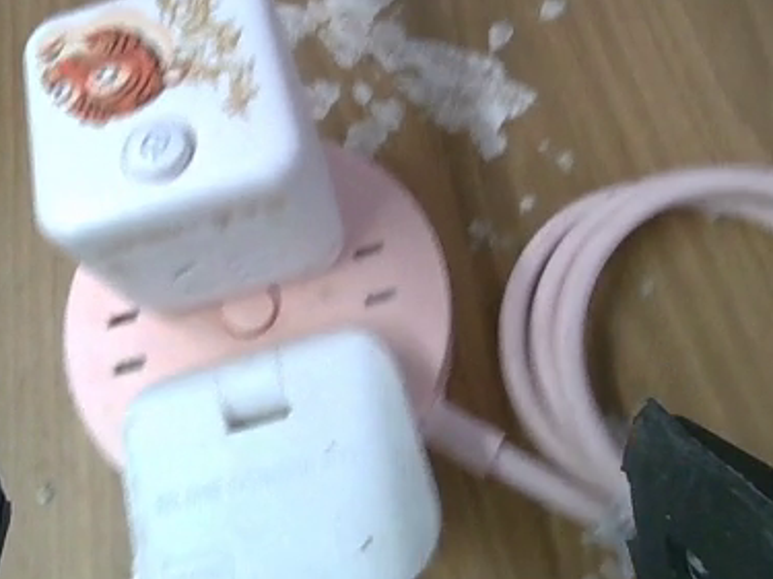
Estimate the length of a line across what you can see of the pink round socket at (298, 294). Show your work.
True span ≈ 10.0 cm
Endpoints: (64, 332), (446, 270)
Span in pixels = √((446 - 64)² + (332 - 270)²) = 387 px
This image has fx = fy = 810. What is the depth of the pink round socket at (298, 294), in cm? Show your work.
Depth = focal length × true span / span in pixels = 810 × 10.0 / 387 = 20.9 cm
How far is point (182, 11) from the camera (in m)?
0.173
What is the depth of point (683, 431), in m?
0.083
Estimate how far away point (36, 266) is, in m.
0.252
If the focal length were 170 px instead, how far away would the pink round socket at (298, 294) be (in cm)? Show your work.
Depth = focal length × true span / span in pixels = 170 × 10.0 / 387 = 4.4 cm
